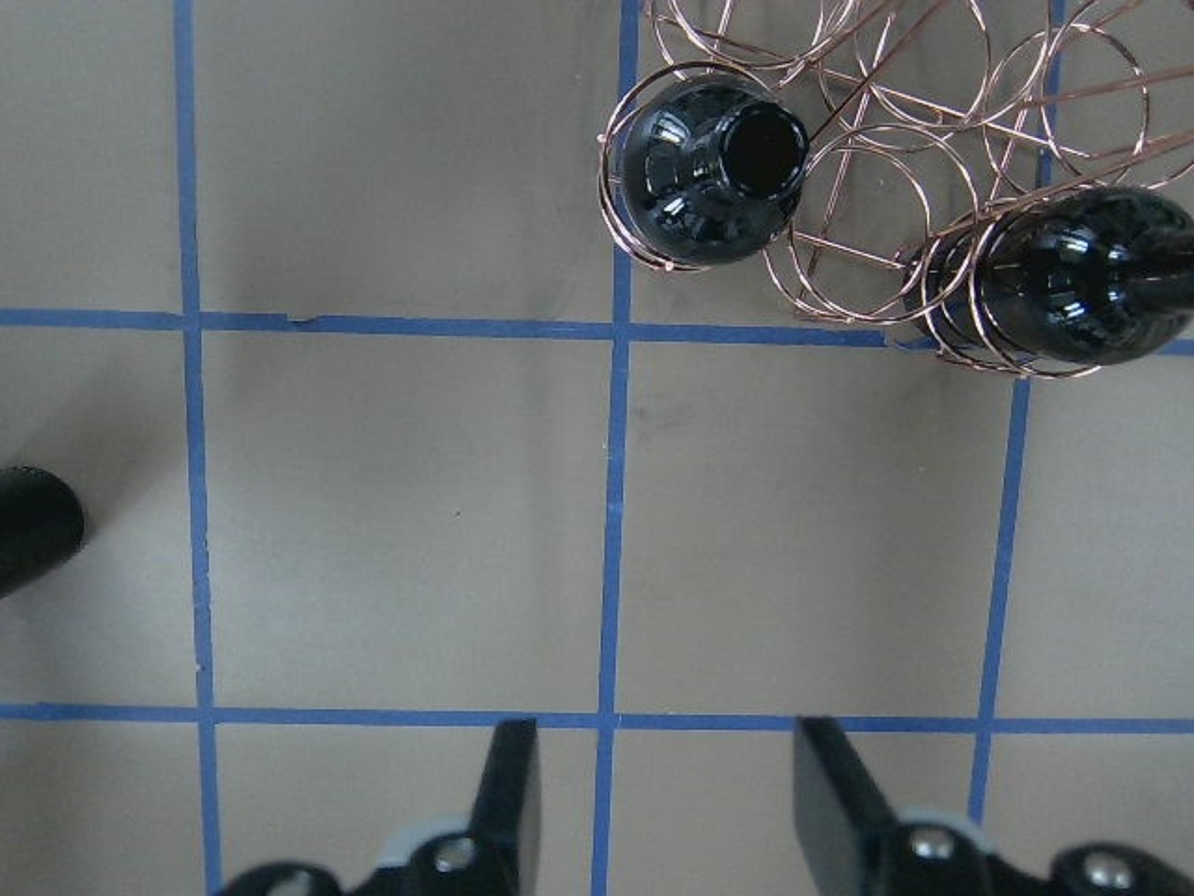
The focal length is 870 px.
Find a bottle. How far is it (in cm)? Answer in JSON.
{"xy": [711, 159], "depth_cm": 24.7}
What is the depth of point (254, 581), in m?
0.519
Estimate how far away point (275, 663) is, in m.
0.527
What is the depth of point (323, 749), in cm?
53.6
